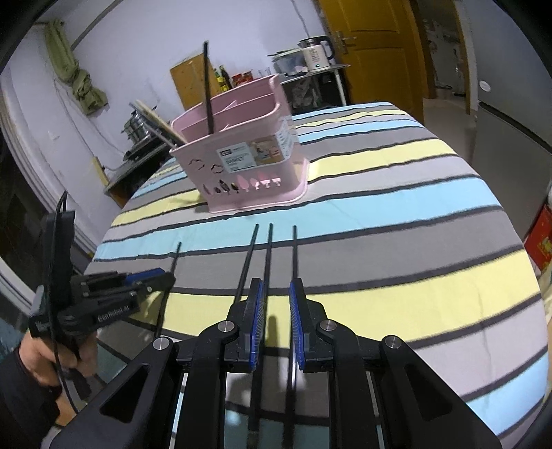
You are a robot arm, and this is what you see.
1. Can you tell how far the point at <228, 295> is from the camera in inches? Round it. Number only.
8
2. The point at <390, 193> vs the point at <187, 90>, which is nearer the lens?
point at <390, 193>
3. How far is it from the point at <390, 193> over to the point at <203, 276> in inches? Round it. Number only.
9
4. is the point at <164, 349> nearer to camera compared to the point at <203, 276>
Yes
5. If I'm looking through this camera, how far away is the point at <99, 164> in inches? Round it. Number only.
41
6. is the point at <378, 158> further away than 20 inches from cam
No
